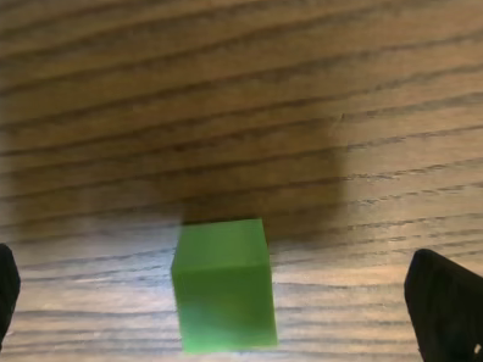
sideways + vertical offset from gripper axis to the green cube 0.4 centimeters to the right; 0.8 centimeters down
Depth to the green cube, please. Approx. 10.5 centimeters
